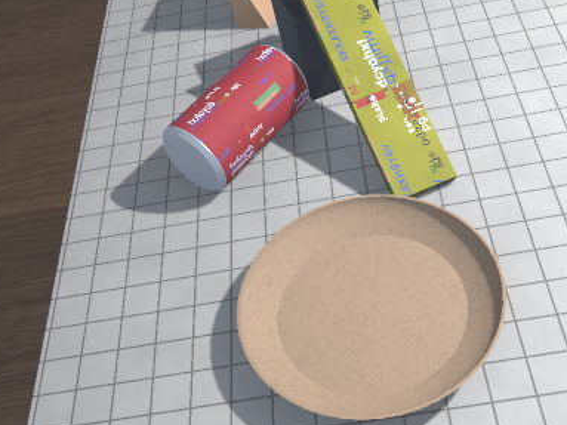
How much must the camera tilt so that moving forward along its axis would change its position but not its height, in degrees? 47
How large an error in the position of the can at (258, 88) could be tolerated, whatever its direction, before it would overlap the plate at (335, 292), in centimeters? 7.5
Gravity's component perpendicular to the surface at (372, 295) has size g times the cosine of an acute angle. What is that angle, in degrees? 0
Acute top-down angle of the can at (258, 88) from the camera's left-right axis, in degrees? 52
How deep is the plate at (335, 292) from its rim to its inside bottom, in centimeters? 1.8
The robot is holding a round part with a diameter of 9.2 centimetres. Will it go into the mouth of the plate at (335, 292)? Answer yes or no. yes
